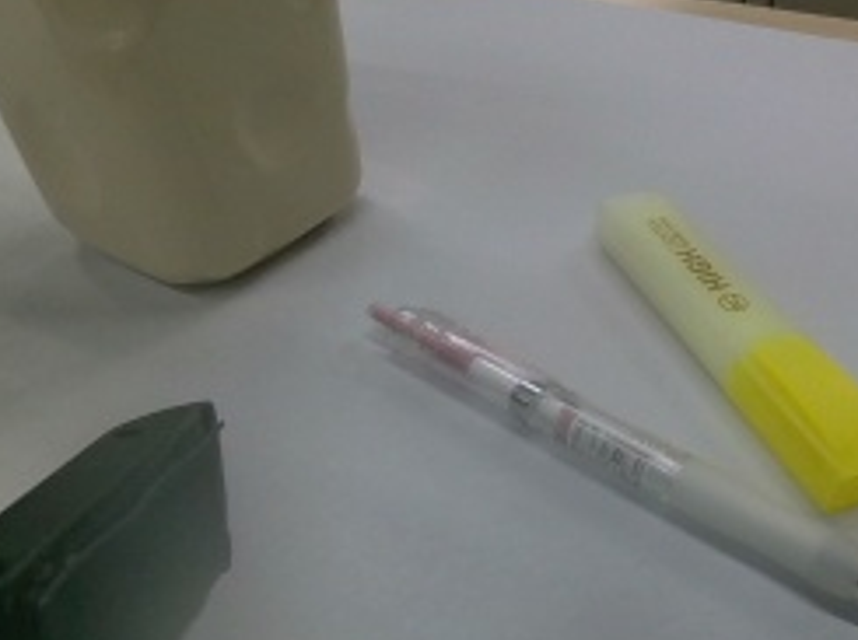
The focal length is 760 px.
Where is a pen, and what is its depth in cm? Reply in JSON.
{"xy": [789, 547], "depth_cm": 14.6}
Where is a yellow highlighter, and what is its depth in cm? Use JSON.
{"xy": [845, 452], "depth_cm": 15.5}
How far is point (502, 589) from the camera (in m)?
0.149
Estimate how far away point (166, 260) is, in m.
0.211
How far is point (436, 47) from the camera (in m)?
0.372
